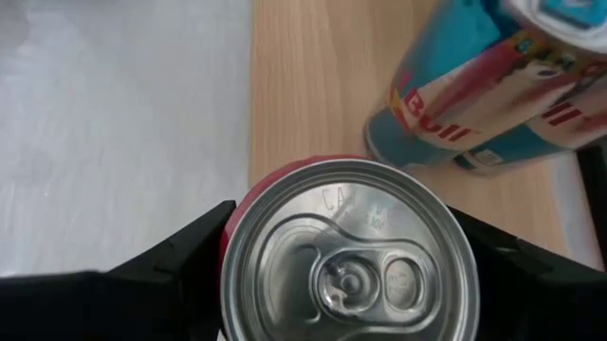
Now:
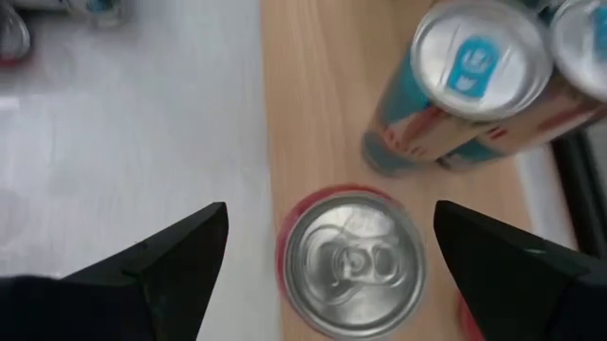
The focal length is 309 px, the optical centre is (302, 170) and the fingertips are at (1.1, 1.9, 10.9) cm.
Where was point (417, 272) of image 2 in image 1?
[458, 300]
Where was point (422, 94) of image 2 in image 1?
[500, 15]
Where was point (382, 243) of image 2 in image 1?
[400, 252]
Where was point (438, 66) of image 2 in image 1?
out of view
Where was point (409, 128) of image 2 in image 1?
[446, 91]
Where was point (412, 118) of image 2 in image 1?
[459, 72]
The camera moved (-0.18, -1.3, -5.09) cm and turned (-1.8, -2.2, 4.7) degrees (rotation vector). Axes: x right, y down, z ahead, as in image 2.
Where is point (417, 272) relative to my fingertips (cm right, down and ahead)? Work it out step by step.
Match in image 1: (458, 300)
Lens distortion: small
With the camera's turn undone = (458, 300) rotated by (1.8, 2.2, -4.7) degrees = (481, 278)
Disparity in x = 481 - 417 = 64 px
Pixels from centre = 481 - 302 = 179 px
Depth = (focal length × move right - pixels from centre × move ahead) / disparity = (309 × (-0.18) - 179 × (-5.09)) / 64 = (-55.62 - (-911.11)) / 64 = 855.49 / 64 = 13.4 cm
Right of the camera = (x - centre x) × depth / focal length = (417 - 302) × 13.4 / 309 = 5.0 cm
Down from the camera = (y - centre y) × depth / focal length = (272 - 170) × 13.4 / 309 = 4.4 cm
From the fingertips = (right, down, depth) - fingertips = (5.0, 4.4, 13.4) - (1.1, 1.9, 10.9) = (3.9, 2.5, 2.5) cm
If I closed now, would that point be between the fingertips? no
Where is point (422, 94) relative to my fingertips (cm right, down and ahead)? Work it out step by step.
Match in image 1: (500, 15)
Lens distortion: small
With the camera's turn undone = (500, 15) rotated by (1.8, 2.2, -4.7) degrees = (506, -19)
Disparity in y = -19 - 94 = -113 px
Pixels from centre = -19 - 170 = -189 px
Depth = (focal length × move down - pixels from centre × move ahead) / disparity = (309 × (-1.3) - (-189) × (-5.09)) / (-113) = (-401.7 - 962.01) / (-113) = -1363.71 / (-113) = 12.1 cm
Right of the camera = (x - centre x) × depth / focal length = (422 - 302) × 12.1 / 309 = 4.7 cm
Down from the camera = (y - centre y) × depth / focal length = (94 - 170) × 12.1 / 309 = -3.0 cm
From the fingertips = (right, down, depth) - fingertips = (4.7, -3.0, 12.1) - (1.1, 1.9, 10.9) = (3.6, -4.9, 1.2) cm
If I closed now, would that point be between the fingertips? no
